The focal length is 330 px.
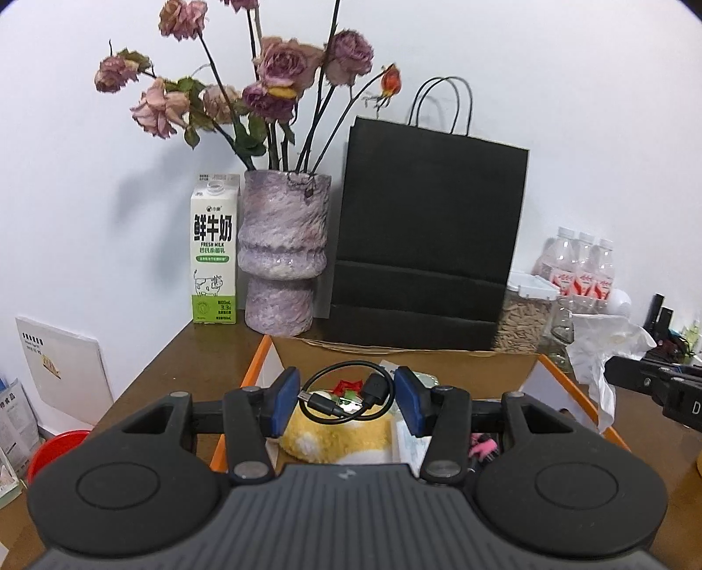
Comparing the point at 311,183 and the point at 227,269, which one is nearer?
the point at 311,183

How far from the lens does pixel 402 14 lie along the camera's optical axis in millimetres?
410

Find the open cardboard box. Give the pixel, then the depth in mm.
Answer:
[439,366], 353 mm

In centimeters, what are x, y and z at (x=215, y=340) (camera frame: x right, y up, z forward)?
(-19.8, -7.0, 45.6)

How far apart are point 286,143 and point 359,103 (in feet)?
0.594

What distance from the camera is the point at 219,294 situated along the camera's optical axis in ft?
1.596

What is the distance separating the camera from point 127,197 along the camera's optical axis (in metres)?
0.530

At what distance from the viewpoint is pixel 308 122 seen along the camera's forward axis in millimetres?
480

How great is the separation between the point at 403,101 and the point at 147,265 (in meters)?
0.573

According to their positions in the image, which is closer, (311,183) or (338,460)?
(338,460)

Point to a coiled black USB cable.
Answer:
(376,390)

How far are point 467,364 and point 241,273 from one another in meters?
0.366

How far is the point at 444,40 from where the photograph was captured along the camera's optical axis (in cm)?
42.5

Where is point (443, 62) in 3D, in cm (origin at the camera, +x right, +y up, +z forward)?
(16.4, 39.7, 44.2)

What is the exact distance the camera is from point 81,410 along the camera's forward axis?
71.3 centimetres

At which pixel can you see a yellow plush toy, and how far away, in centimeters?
(334, 439), 23.7 centimeters

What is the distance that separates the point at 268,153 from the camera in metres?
0.434

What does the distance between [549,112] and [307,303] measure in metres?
0.566

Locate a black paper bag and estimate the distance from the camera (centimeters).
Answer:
(426, 246), 44.3 centimeters

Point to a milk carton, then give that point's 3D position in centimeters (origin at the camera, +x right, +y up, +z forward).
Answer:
[215, 250], at (-20.0, 6.5, 46.3)

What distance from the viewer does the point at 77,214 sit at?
537 millimetres

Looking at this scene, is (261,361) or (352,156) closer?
(261,361)
